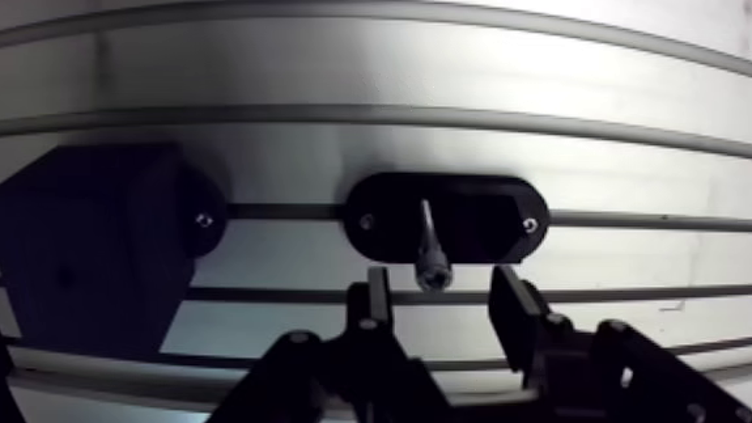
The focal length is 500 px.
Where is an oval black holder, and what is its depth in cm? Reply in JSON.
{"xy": [488, 210], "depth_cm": 23.7}
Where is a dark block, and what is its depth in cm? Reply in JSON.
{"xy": [83, 215], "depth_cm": 17.5}
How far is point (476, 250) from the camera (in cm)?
24.5
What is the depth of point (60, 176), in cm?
19.2
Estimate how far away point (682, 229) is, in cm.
25.8
